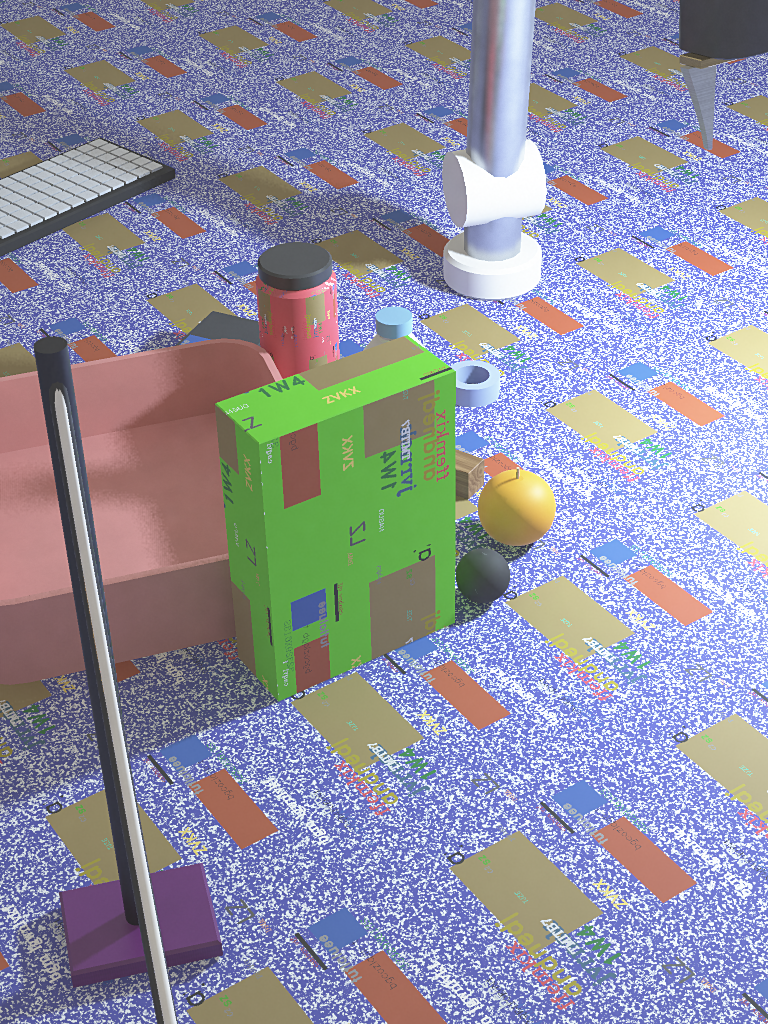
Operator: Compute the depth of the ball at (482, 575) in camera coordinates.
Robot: About 1.36 meters
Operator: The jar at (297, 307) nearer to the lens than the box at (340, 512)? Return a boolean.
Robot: False
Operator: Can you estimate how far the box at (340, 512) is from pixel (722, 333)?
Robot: About 0.62 meters
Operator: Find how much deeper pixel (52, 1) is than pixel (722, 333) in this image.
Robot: About 0.76 meters
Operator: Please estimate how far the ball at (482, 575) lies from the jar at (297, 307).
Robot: About 0.32 meters
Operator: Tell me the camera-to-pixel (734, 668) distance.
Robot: About 1.32 meters
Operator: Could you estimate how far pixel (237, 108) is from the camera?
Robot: About 2.16 meters
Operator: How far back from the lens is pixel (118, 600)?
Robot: About 1.30 meters
